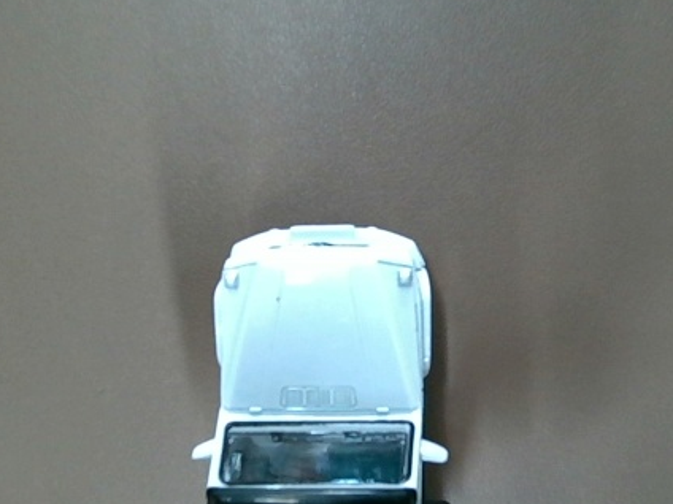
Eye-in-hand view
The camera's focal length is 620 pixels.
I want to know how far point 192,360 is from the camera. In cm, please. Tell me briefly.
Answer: Around 17 centimeters.
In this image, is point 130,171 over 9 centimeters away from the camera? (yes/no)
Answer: yes
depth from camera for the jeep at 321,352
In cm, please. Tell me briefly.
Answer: Approximately 14 centimeters.
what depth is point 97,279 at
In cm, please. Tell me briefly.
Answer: Approximately 17 centimeters.
